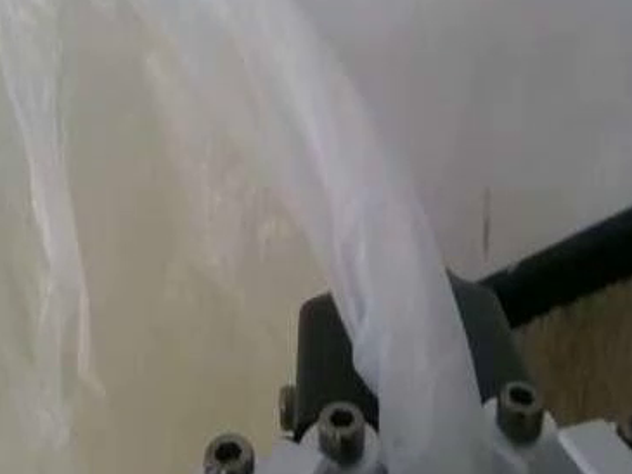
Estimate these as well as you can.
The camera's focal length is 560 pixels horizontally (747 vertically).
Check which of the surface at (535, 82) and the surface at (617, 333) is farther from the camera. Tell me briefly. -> That's the surface at (617, 333).
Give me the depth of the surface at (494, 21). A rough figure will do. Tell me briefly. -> Its depth is about 14 inches.
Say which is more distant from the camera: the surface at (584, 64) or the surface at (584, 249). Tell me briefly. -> The surface at (584, 249) is the farther one.
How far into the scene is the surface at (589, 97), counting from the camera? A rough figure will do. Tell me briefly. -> Approximately 15 inches.
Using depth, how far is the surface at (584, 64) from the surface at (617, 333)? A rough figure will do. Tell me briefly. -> Just about 7 inches.
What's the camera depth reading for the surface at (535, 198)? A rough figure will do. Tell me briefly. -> It's 17 inches away.
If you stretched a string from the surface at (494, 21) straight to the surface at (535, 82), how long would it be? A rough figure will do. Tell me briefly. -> Roughly 2 inches.
